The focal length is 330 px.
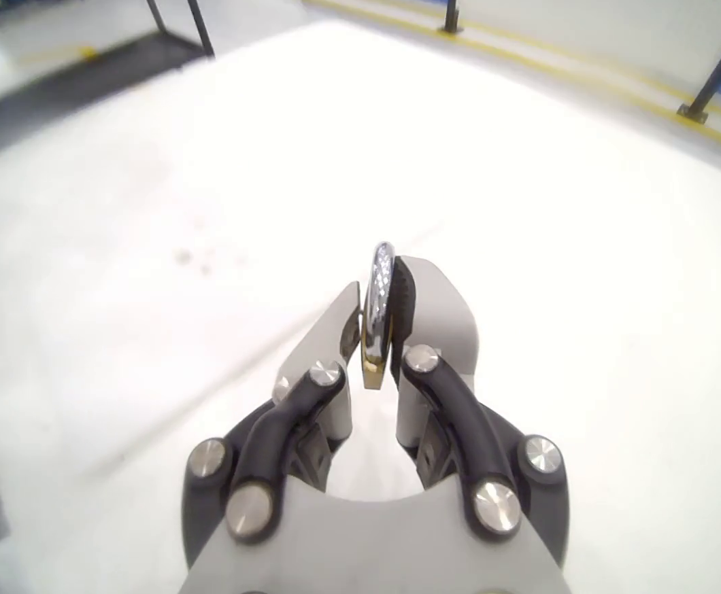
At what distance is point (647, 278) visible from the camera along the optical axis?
220 millimetres

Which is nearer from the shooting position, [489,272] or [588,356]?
[588,356]

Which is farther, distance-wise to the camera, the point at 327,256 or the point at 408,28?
the point at 408,28

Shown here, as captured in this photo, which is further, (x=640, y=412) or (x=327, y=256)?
(x=327, y=256)

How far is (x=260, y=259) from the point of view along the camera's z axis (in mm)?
258

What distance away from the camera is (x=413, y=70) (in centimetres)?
41.0

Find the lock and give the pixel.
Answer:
(373, 350)

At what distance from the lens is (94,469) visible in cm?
18.3

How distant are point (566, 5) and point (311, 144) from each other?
2.021 metres

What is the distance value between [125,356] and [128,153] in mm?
256

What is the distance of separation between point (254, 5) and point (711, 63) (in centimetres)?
287.5

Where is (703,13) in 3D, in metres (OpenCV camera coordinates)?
(1.443, -1.202, 1.079)

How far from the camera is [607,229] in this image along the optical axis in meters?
0.247

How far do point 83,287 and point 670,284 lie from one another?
1.450 feet

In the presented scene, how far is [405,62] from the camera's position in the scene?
1.383ft

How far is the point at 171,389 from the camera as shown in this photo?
8.13 inches

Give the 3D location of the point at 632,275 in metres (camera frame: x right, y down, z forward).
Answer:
(0.203, -0.016, 0.222)

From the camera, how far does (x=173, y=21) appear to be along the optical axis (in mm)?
2199
